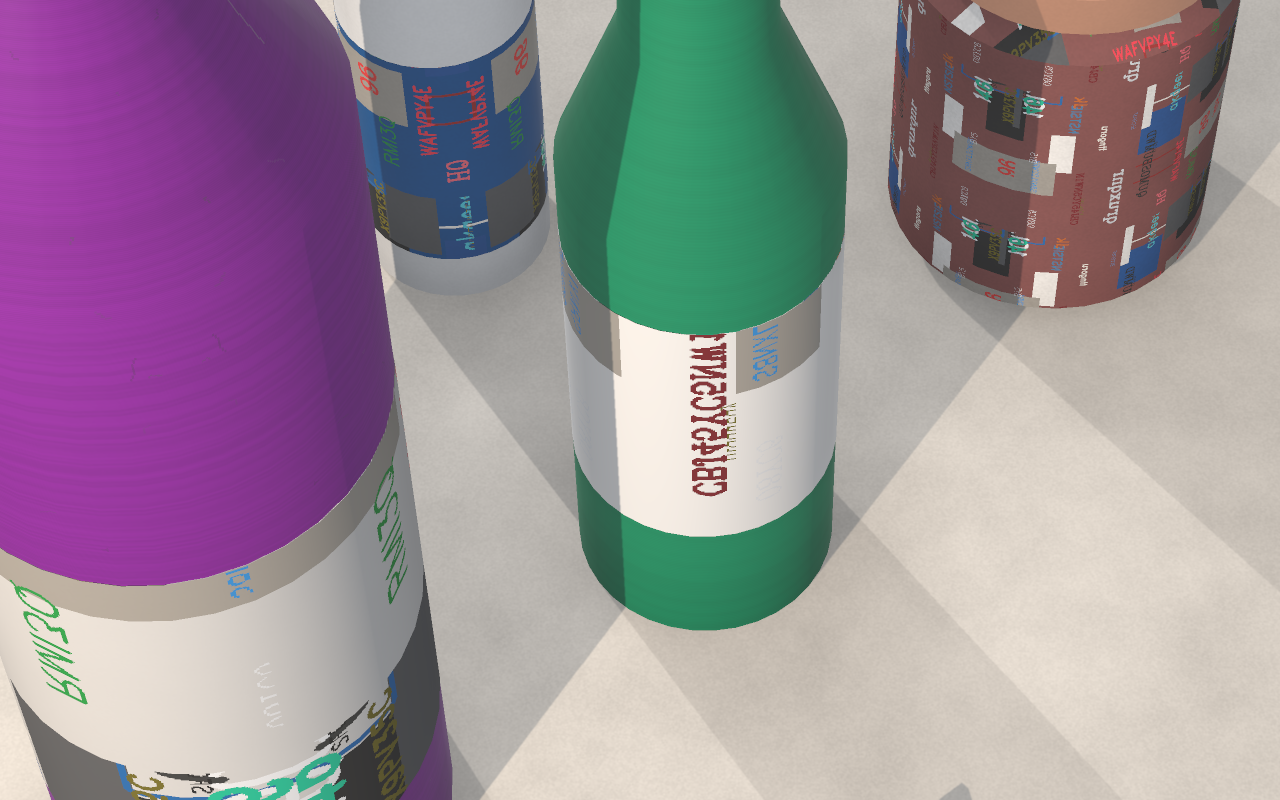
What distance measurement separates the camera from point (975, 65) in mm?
748

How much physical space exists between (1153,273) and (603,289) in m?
0.193

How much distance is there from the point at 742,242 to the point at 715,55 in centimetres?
4.4

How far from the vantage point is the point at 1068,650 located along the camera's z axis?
758 millimetres

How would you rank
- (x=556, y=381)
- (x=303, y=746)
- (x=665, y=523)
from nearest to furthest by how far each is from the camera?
(x=303, y=746)
(x=665, y=523)
(x=556, y=381)

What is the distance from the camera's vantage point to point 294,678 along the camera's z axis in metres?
0.630

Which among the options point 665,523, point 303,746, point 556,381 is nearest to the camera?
point 303,746

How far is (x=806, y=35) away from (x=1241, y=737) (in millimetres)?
233

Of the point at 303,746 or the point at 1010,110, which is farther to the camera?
the point at 1010,110

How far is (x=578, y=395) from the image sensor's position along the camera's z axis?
71.8cm

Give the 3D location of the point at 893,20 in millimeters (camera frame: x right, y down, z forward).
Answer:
(67, -101, 873)

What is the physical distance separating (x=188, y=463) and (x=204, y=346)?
0.031 meters

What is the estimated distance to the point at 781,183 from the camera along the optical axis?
2.122ft

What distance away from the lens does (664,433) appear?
0.701 m

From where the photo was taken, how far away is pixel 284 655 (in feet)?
2.040

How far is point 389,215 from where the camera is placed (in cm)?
80.5

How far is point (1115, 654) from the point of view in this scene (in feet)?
2.485

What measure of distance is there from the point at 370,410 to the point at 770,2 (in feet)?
0.360

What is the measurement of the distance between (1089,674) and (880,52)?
0.639ft

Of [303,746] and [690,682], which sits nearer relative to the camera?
[303,746]

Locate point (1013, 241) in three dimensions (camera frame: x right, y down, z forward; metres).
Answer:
(0.090, -0.038, 0.790)

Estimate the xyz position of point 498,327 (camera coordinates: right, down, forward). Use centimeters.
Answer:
(-3.5, -1.8, 81.7)

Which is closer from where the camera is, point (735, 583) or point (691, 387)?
point (691, 387)
